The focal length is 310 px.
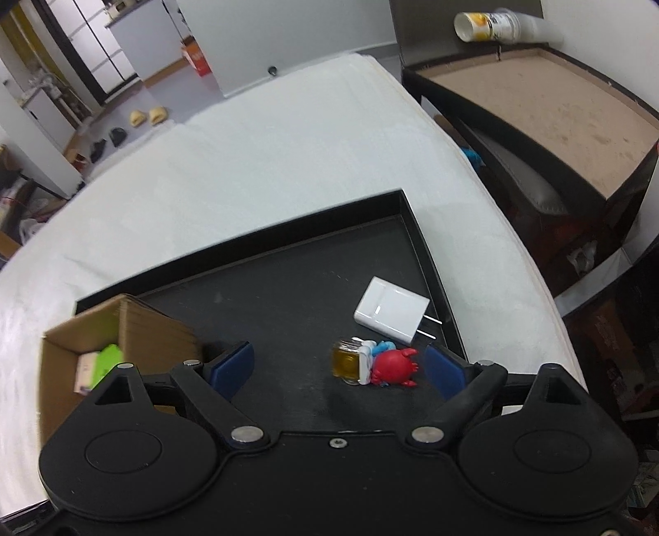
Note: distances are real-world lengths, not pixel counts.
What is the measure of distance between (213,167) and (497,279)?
1.128 ft

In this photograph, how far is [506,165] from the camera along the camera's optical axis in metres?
0.286

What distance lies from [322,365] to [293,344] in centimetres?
2.8

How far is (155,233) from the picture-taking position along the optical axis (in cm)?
33.0

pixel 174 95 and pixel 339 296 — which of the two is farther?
pixel 174 95

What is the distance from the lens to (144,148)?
0.434m

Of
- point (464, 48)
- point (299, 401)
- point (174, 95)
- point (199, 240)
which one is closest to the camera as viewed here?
point (299, 401)

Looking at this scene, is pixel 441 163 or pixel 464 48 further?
pixel 464 48

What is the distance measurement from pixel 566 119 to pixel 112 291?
618mm

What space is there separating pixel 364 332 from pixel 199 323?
14.6cm

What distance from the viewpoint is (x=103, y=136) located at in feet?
5.085

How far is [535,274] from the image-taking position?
0.694ft

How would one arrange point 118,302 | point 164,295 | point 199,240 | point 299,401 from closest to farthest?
point 118,302, point 299,401, point 164,295, point 199,240

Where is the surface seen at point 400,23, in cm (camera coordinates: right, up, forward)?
(11.0, 44.2, 40.2)

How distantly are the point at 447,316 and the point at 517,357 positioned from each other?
63 millimetres

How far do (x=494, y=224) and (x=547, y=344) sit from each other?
10.9 cm

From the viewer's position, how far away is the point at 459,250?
9.06 inches

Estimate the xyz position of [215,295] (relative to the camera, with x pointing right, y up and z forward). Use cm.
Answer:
(-11.1, -1.9, 26.2)

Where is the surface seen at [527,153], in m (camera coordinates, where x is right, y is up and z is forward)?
(0.199, 0.128, 0.262)

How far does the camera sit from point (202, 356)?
0.219 meters

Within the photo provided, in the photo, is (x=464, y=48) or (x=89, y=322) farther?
(x=464, y=48)

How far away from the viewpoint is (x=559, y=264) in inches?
17.86

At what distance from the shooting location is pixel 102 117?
1.777 meters
